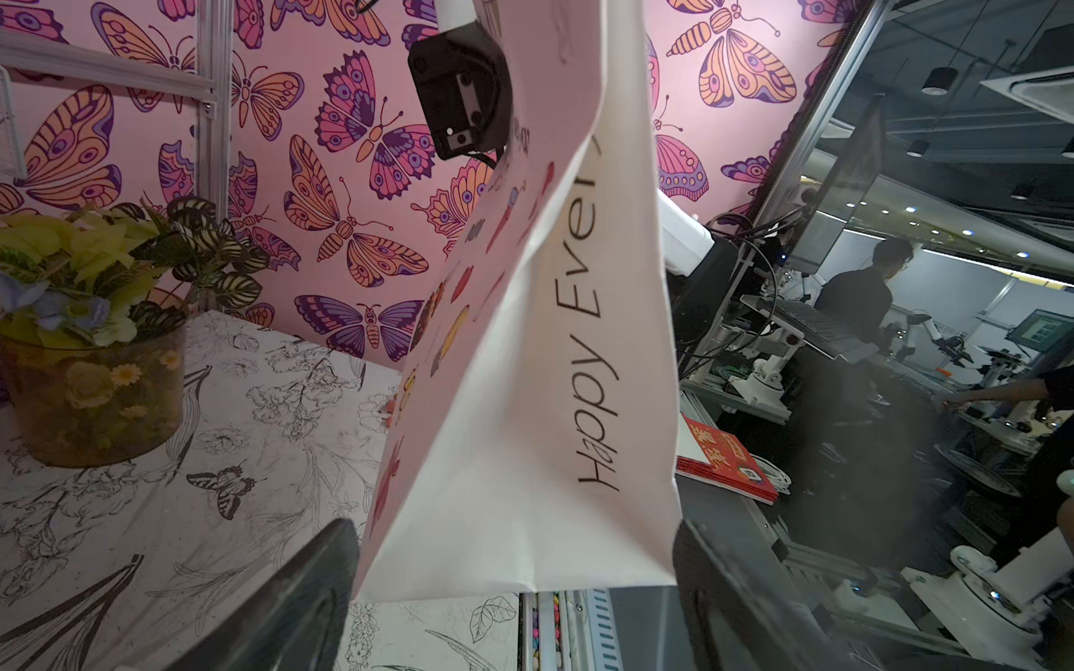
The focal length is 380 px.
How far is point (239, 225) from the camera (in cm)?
76.3
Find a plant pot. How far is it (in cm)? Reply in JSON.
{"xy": [95, 401], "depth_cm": 43.0}
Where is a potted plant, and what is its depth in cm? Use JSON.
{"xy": [91, 341], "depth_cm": 41.8}
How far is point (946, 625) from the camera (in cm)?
64.1
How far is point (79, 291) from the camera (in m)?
0.386
